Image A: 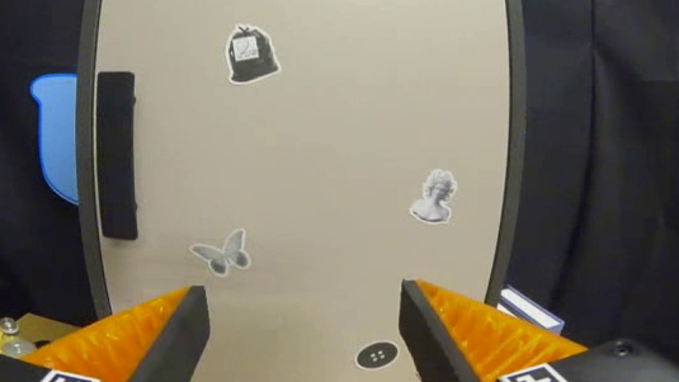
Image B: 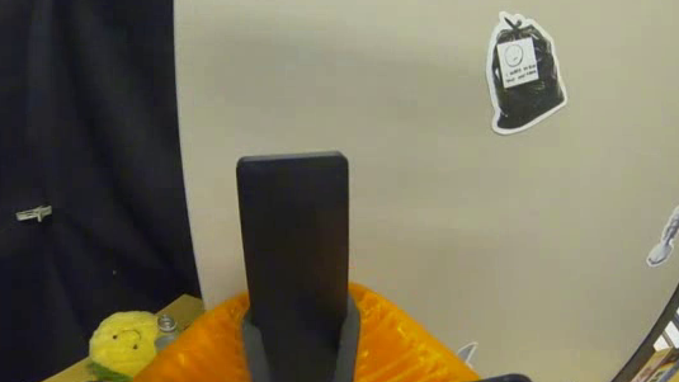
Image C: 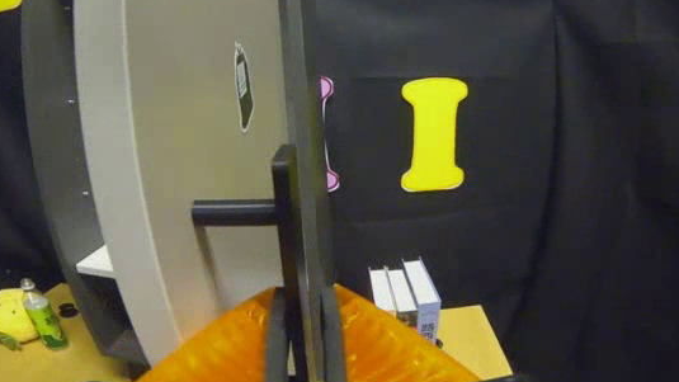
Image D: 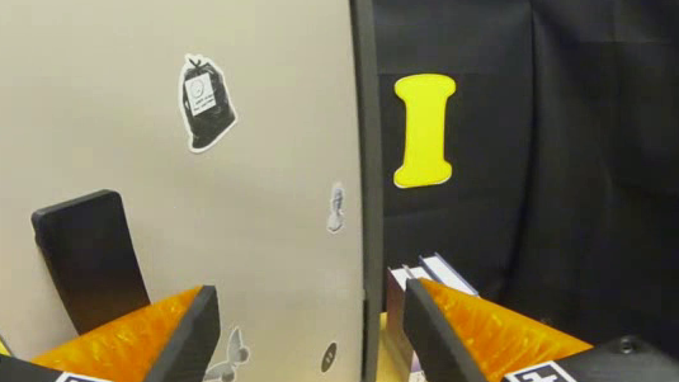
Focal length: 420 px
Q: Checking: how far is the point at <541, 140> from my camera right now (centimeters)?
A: 106.5 centimetres
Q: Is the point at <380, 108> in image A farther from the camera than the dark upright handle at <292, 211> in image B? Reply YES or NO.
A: YES
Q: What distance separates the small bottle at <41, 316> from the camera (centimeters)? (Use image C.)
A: 67.3 centimetres
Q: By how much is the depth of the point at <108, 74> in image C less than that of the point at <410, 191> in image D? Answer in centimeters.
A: 96.0 centimetres
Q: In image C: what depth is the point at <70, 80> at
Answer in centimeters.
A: 53.4 centimetres
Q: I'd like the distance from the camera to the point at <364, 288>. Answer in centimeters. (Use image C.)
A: 112.3 centimetres
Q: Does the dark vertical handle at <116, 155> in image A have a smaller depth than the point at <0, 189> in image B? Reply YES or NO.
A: YES
